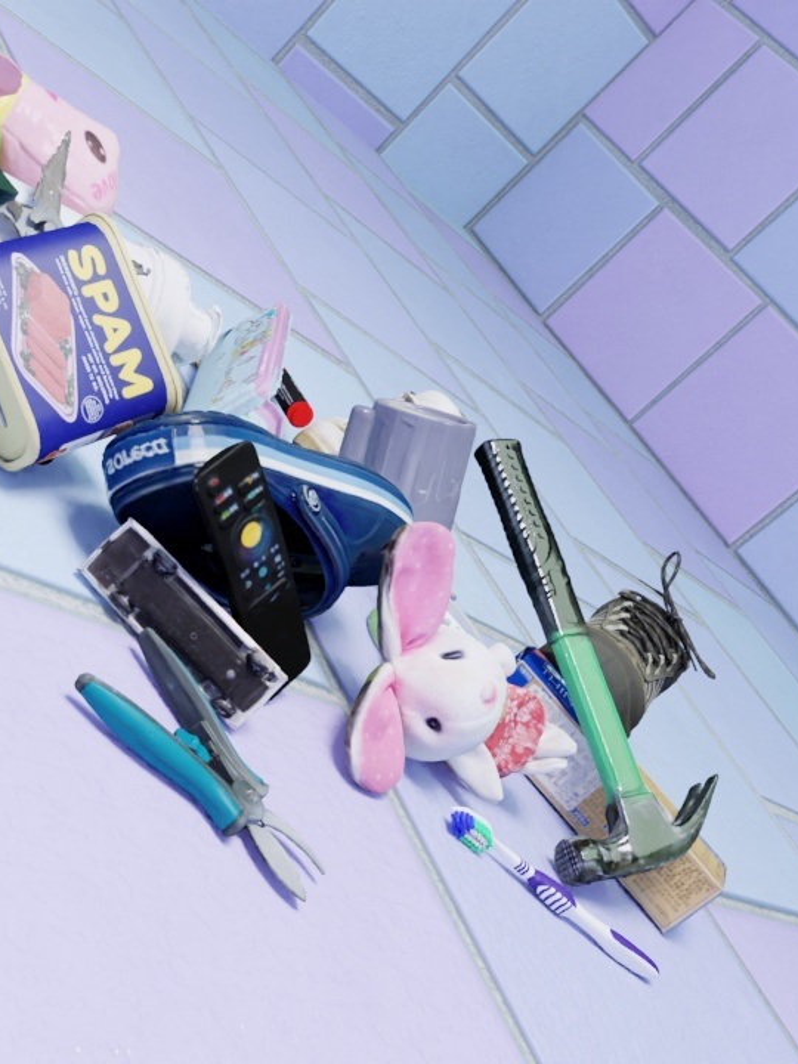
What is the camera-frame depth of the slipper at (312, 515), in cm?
76.2
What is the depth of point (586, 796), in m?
0.922
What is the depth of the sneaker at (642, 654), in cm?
106.3
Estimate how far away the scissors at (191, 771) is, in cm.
62.1
